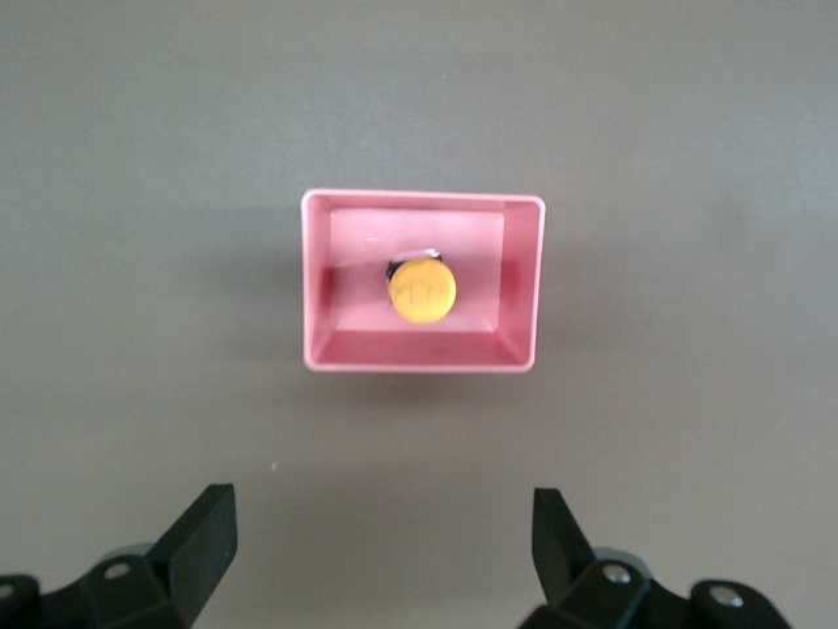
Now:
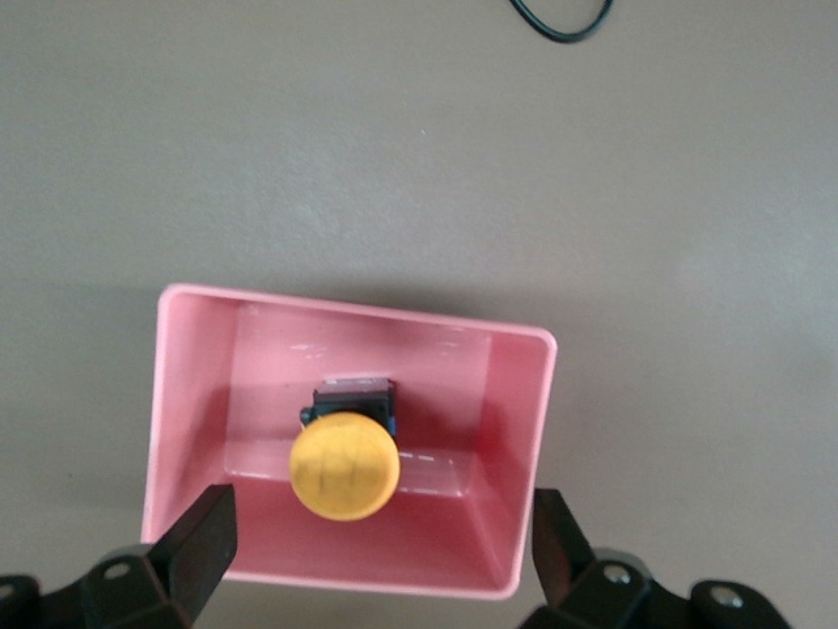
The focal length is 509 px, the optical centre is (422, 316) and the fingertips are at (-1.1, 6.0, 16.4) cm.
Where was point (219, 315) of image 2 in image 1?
[323, 216]
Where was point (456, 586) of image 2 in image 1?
[495, 365]
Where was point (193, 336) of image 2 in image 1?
[316, 226]
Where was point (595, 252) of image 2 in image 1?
[570, 149]
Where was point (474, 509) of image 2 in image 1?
[502, 334]
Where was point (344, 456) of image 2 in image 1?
[422, 282]
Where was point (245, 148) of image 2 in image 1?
[322, 102]
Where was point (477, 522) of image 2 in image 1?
[504, 340]
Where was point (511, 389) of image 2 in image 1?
[518, 242]
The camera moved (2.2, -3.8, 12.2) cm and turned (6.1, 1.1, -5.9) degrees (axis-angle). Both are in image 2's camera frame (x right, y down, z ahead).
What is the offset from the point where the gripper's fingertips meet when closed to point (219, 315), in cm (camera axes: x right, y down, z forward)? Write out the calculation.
Same point in image 1: (323, 216)
Lens distortion: small
Corrected for the turn = (323, 216) rotated by (-6.1, -1.1, 5.9) degrees = (322, 261)
Disparity in x = 322 - 219 = 103 px
Pixels from centre = 322 - 422 = -100 px
Depth = (focal length * move right - pixels from centre * move ahead) / disparity = (509 * 2.2 - (-100) * 12.2) / 103 = (1119.8 - (-1220)) / 103 = 2339.8 / 103 = 22.7 cm
Right of the camera = (x - centre x) * depth / focal length = (219 - 422) * 22.7 / 509 = -9.1 cm
Down from the camera = (y - centre y) * depth / focal length = (315 - 316) * 22.7 / 509 = 0.0 cm
Offset = (right, down, depth) - fingertips = (-9.1, 0.0, 22.7) - (-1.1, 6.0, 16.4) = (-8.0, -6.0, 6.3) cm
If I closed now, would that point be between the fingertips? no
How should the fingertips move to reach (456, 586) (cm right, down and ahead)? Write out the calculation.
Same point in image 1: (495, 365)
Lens distortion: small
Corrected for the turn = (495, 365) rotated by (-6.1, -1.1, 5.9) degrees = (478, 427)
Disparity in y = 427 - 586 = -159 px
Pixels from centre = 427 - 316 = 111 px
Depth = (focal length * move down - pixels from centre * move ahead) / disparity = (509 * (-3.8) - 111 * 12.2) / (-159) = (-1934.2 - 1354.2) / (-159) = -3288.4 / (-159) = 20.7 cm
Right of the camera = (x - centre x) * depth / focal length = (456 - 422) * 20.7 / 509 = 1.4 cm
Down from the camera = (y - centre y) * depth / focal length = (586 - 316) * 20.7 / 509 = 11.0 cm
Offset = (right, down, depth) - fingertips = (1.4, 11.0, 20.7) - (-1.1, 6.0, 16.4) = (2.5, 5.0, 4.3) cm
If I closed now, would that point be between the fingertips? no
